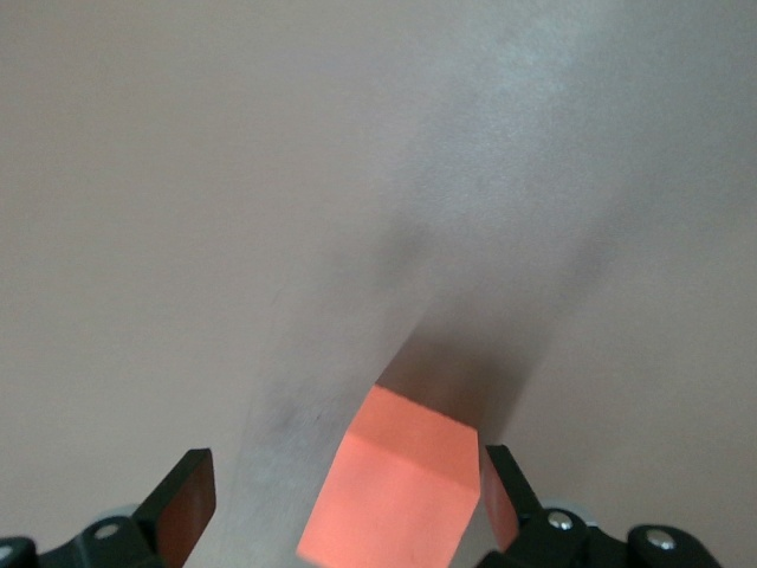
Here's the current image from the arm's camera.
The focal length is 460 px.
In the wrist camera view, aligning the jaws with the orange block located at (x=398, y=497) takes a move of 1.7 cm to the right and 2.5 cm down.
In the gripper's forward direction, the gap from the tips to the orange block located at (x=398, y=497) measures 1.3 cm.
